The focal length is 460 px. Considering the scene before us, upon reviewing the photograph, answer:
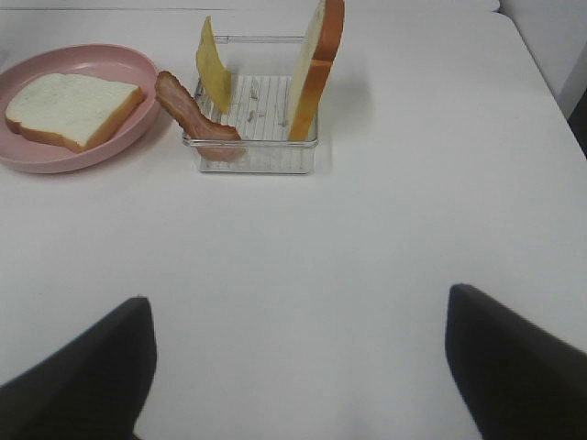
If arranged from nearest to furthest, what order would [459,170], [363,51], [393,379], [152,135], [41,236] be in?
[393,379] < [41,236] < [459,170] < [152,135] < [363,51]

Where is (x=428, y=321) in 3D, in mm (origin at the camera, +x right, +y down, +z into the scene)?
(109, 95, 369)

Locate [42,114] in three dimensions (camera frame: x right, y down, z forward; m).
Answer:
(-0.273, -0.097, 0.505)

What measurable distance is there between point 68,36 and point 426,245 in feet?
1.849

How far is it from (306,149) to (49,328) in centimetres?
27.1

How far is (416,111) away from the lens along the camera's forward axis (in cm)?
53.5

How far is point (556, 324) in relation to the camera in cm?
36.7

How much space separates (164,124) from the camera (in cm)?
53.0

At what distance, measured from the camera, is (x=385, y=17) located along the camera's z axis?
2.181 ft

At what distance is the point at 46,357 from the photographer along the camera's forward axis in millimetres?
357

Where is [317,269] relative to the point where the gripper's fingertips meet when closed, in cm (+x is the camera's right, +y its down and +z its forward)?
(2.1, 2.7, 28.1)

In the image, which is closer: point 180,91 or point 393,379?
point 393,379

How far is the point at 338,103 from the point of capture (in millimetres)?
548

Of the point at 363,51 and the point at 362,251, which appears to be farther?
the point at 363,51

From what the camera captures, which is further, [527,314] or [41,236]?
[41,236]

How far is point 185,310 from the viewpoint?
0.380 meters

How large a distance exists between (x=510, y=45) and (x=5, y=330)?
25.70 inches

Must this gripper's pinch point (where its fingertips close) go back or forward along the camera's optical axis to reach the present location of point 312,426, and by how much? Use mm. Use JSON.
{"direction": "forward", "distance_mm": 201}

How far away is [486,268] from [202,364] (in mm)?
251

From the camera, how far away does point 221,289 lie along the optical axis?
392 mm

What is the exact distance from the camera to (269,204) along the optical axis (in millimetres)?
451

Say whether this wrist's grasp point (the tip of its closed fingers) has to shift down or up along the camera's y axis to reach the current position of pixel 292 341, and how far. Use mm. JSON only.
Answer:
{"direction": "down", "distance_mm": 78}

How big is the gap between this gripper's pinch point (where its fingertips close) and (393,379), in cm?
25.2

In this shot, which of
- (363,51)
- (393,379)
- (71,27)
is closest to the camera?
(393,379)

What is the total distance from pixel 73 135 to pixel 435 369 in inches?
16.22

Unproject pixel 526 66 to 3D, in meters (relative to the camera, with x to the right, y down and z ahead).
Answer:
(0.293, -0.172, 0.583)

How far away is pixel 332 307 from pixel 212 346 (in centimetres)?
10.1
